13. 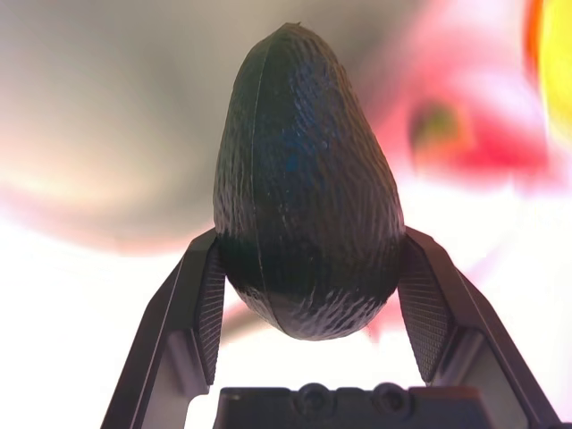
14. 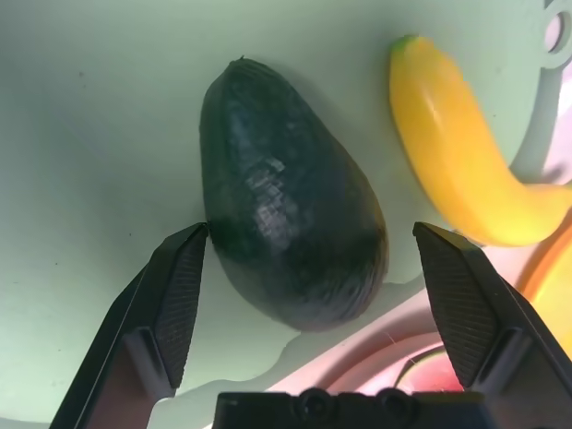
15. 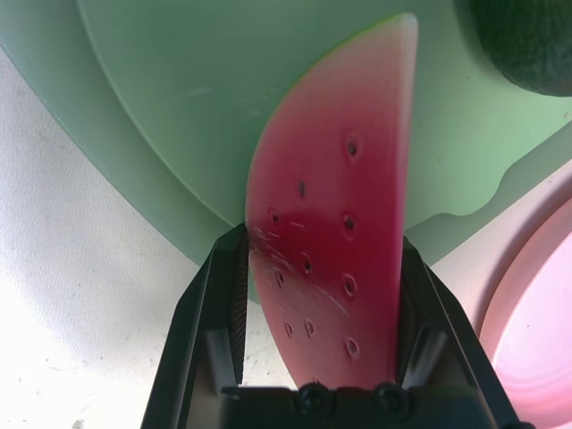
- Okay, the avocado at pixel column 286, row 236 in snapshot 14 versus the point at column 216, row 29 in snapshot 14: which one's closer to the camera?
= avocado at pixel column 286, row 236 in snapshot 14
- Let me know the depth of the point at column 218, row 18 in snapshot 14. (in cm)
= 12.5
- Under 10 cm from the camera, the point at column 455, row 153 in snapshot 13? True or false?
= False
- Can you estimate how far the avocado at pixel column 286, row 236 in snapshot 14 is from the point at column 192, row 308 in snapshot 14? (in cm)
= 3.5
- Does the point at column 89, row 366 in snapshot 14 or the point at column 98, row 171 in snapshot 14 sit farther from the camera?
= point at column 98, row 171 in snapshot 14
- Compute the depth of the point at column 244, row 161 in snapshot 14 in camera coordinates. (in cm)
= 10.8
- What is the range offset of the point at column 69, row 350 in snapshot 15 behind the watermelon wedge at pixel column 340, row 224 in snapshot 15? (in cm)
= 5.2
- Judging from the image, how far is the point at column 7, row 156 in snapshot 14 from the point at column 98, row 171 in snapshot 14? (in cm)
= 2.7
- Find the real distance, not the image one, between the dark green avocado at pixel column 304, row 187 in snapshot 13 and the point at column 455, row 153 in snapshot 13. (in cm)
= 18.5
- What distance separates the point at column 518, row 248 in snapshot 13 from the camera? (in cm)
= 30.0
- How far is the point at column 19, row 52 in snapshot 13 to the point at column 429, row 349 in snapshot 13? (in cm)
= 18.5
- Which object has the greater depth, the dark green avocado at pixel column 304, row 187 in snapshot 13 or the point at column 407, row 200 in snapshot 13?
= point at column 407, row 200 in snapshot 13
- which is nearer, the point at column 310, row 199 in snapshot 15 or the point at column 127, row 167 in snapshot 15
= point at column 310, row 199 in snapshot 15
